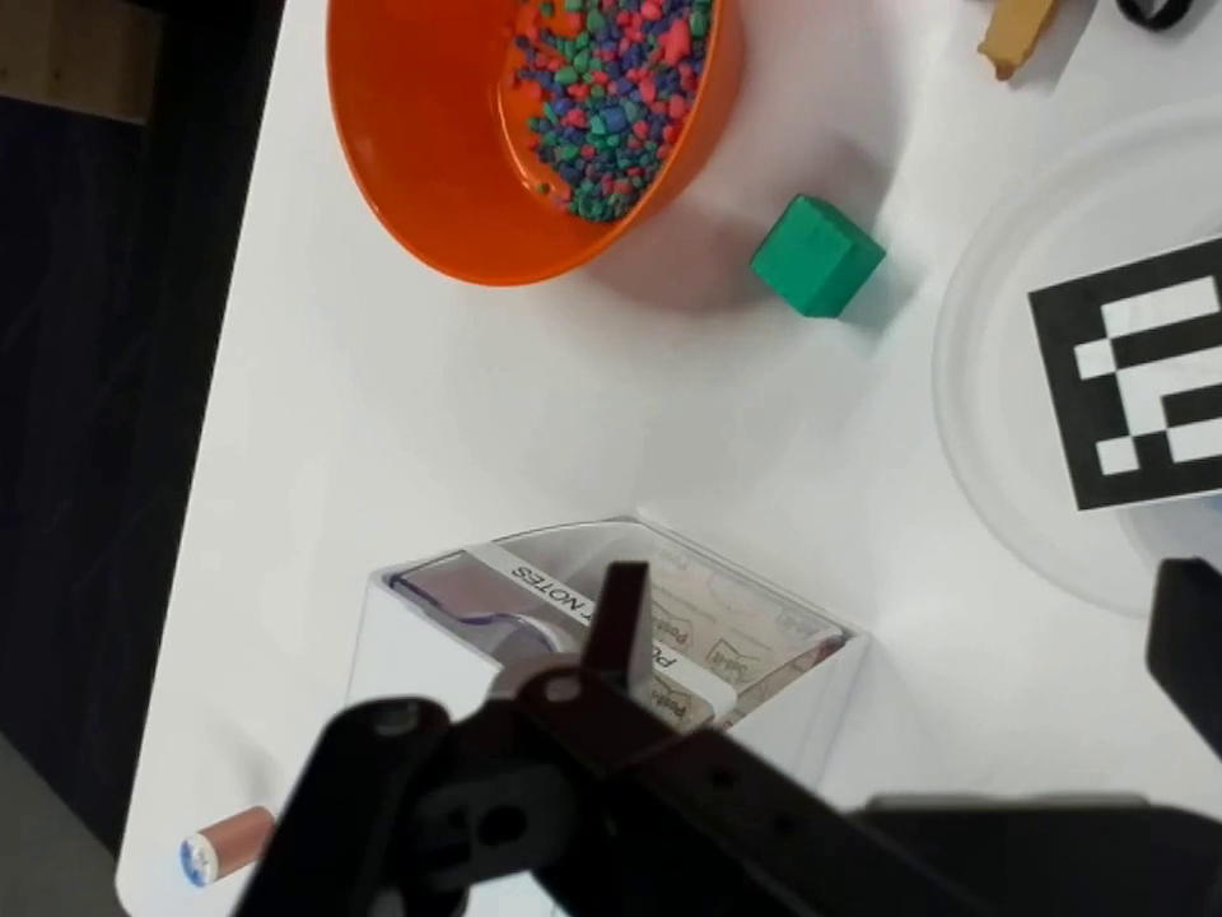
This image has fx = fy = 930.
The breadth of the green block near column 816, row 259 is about 4 cm.
